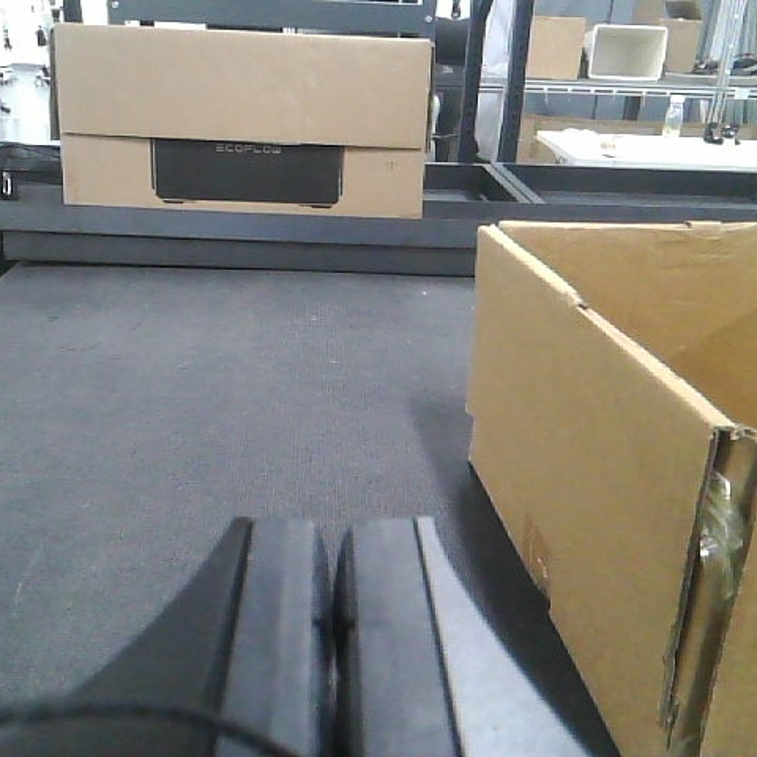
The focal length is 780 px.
What's the range from the camera to the carton at 202,119?
Options: 2398 mm | 952 mm | 1511 mm
952 mm

Compute the real length of the carton at 202,119.
Options: 448 mm | 750 mm | 1254 mm | 2098 mm
448 mm

the carton at 202,119 how wide
Options: 210 mm | 116 mm | 383 mm | 64 mm
210 mm

